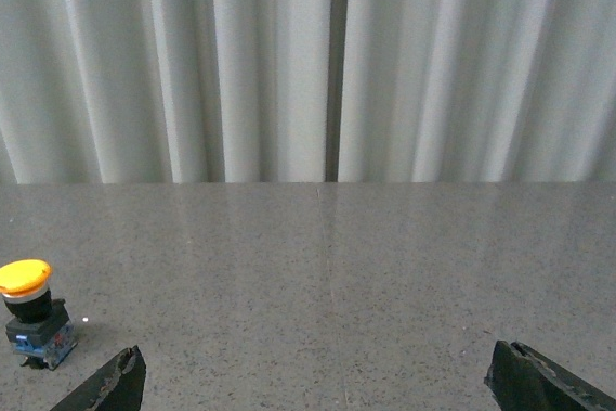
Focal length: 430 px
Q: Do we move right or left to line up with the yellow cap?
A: left
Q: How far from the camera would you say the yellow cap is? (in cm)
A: 27
